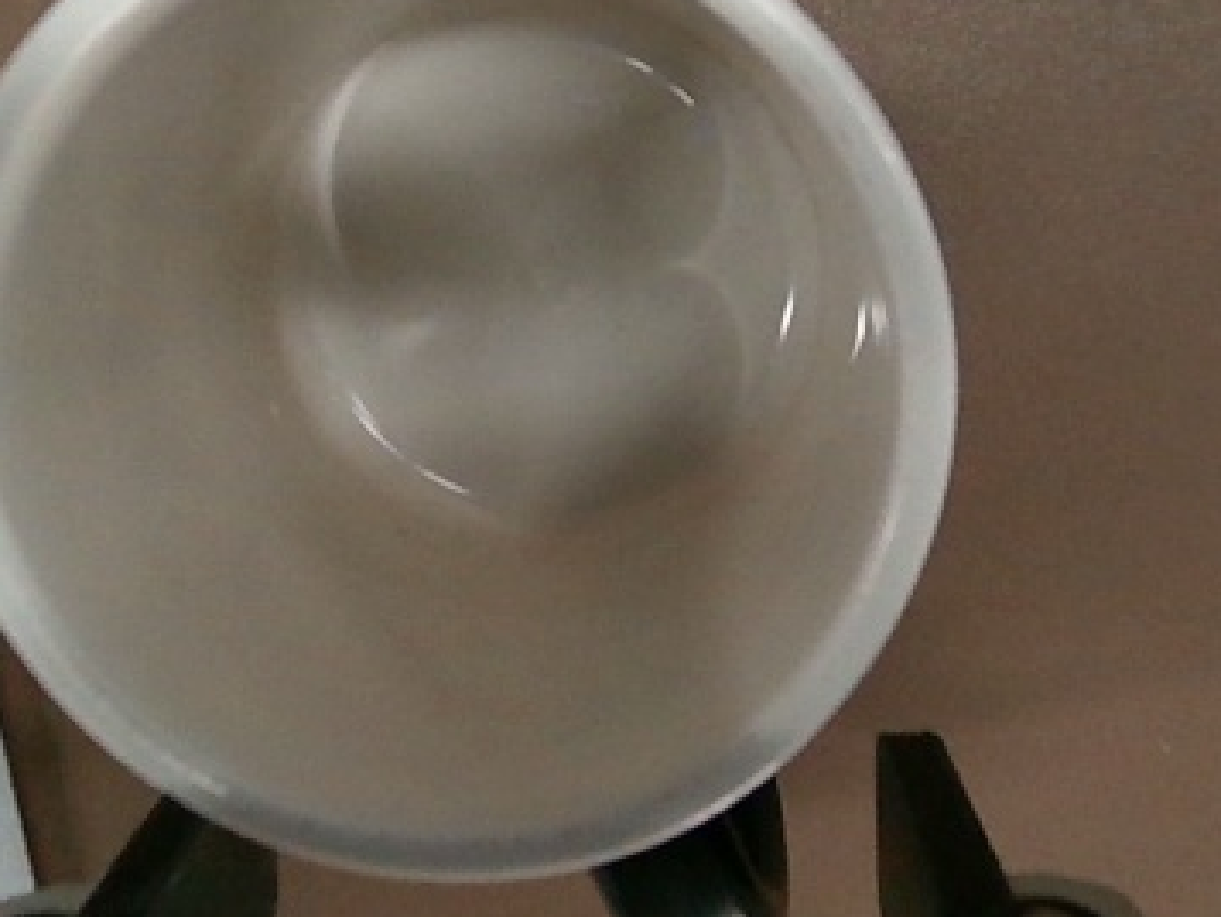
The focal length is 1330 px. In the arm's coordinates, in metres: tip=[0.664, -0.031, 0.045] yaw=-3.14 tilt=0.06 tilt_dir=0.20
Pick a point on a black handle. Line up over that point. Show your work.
Black handle: at (706, 891)
Where the gripper would land: (612, 624)
Offset right in the picture ≈ 0.016 m
Offset up in the picture ≈ -0.010 m
Picture right, in the arm's axes = (cos(yaw), sin(yaw)) = (cos(-3.14), sin(-3.14)) = (-1.000, -0.002)
Picture up, in the arm's axes = (-sin(yaw), cos(yaw)) = (0.002, -1.000)
Move = offset right × picture right + offset up × picture up = 0.016 × (-1.000, -0.002) + (-0.010) × (0.002, -1.000) = (-0.016, 0.010) m
Goal = tip + move = (0.664, -0.031) + (-0.016, 0.010) = (0.648, -0.021) m
Length of the move = √((-0.016)² + 0.010²) = 0.019 m
Already lined up (within 0.02 m)? 0.019 < 0.02, so yes
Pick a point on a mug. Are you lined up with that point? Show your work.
Mug: at (436, 360)
Where the gripper would land: (612, 624)
Offset right in the picture ≈ -0.027 m
Offset up in the picture ≈ 0.044 m
Picture right, in the arm's axes = (cos(yaw), sin(yaw)) = (cos(-3.14), sin(-3.14)) = (-1.000, -0.002)
Picture up, in the arm's axes = (-sin(yaw), cos(yaw)) = (0.002, -1.000)
Move = offset right × picture right + offset up × picture up = -0.027 × (-1.000, -0.002) + 0.044 × (0.002, -1.000) = (0.027, -0.044) m
Goal = tip + move = (0.664, -0.031) + (0.027, -0.044) = (0.691, -0.075) m
Length of the move = √(0.027² + (-0.044)²) = 0.052 m
Lined up (within 0.02 m)? 0.052 ≥ 0.02, so no
